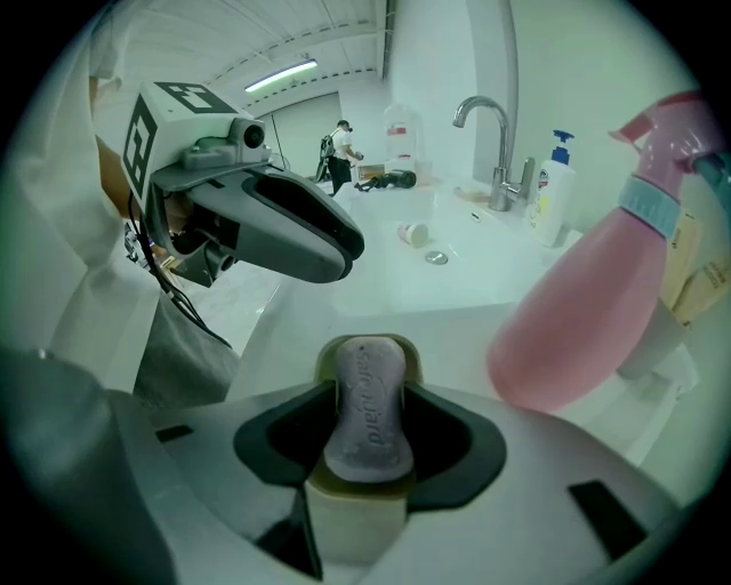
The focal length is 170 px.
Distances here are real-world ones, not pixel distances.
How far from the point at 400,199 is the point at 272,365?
0.71 meters

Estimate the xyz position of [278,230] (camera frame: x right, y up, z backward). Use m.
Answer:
(-0.044, 0.033, -0.078)

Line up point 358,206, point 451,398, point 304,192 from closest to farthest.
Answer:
point 451,398
point 304,192
point 358,206

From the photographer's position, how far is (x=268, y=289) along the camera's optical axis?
150.8 cm

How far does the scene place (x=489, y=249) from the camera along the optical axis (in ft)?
1.15

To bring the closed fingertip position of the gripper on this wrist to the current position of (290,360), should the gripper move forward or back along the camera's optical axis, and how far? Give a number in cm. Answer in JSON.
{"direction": "forward", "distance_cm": 3.7}

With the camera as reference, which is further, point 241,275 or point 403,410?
point 241,275

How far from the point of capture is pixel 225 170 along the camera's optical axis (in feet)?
0.27

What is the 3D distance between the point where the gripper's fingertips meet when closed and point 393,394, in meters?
0.03

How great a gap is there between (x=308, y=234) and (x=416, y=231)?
0.48m

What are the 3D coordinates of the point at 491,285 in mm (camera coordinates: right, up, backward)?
(284, 24, -342)

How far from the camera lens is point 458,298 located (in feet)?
1.19

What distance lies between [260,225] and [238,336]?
1.49 m

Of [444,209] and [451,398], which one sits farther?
[444,209]

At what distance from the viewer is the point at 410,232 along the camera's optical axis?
1.632 ft

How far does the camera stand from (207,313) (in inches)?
52.89

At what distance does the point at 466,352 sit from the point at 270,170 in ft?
0.75

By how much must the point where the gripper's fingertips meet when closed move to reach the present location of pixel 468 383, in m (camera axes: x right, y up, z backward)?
(0.089, -0.018, -0.012)

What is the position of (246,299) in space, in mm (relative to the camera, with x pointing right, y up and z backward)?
(-1139, -40, -1435)

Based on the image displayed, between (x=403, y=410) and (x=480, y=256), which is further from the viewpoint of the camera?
(x=480, y=256)

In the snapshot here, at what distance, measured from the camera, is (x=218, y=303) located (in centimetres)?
143.4

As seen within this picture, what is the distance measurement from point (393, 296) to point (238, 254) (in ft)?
1.11

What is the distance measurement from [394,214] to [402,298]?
1.436 feet

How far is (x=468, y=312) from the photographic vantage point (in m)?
0.17

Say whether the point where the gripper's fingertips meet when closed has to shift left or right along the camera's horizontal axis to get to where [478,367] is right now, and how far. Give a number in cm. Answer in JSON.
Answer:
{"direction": "right", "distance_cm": 10.2}

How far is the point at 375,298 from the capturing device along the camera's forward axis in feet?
1.29

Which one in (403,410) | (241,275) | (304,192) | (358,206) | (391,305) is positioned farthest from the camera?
(241,275)
